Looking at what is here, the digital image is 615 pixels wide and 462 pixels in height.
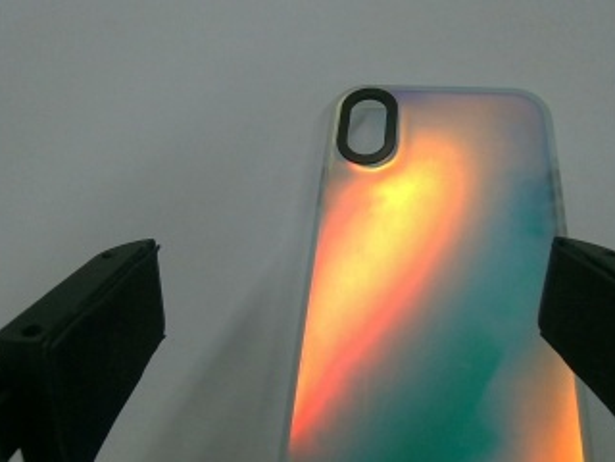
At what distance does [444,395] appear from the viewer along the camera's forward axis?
11.5 cm

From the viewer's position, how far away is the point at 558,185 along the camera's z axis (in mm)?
138

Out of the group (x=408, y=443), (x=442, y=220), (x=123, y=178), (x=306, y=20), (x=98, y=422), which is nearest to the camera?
(x=98, y=422)

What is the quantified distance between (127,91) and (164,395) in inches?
4.91

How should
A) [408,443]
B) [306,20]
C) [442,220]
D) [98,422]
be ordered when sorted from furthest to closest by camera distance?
[306,20] > [442,220] > [408,443] > [98,422]

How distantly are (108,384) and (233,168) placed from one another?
98 millimetres

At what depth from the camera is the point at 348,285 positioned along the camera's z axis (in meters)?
0.131

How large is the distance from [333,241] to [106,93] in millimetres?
120

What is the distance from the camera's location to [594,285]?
0.076 metres

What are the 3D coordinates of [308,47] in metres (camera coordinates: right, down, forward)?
(0.000, -0.078, 0.176)

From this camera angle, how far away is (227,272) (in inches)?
5.40

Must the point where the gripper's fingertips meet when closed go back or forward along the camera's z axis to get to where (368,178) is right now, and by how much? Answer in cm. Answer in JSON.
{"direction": "forward", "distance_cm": 3.2}

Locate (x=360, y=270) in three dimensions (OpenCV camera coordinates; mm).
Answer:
(17, 12, 132)

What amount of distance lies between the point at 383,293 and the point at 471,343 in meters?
0.029

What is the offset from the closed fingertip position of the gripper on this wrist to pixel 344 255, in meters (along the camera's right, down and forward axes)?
(0.003, 0.000, 0.021)

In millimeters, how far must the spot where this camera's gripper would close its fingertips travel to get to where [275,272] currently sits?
30

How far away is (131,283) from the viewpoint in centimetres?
7.6

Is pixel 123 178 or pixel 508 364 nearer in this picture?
pixel 508 364

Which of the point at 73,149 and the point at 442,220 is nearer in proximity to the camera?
the point at 442,220

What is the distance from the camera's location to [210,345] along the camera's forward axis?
0.128 m

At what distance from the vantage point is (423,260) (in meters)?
0.131

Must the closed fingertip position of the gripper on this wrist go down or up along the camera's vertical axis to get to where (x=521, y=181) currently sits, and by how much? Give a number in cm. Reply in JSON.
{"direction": "up", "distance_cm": 2.4}

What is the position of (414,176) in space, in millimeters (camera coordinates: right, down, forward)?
(37, -19, 144)

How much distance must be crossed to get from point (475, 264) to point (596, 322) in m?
0.054

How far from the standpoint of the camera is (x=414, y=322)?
0.407 feet

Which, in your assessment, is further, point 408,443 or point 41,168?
point 41,168

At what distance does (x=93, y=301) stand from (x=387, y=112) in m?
0.120
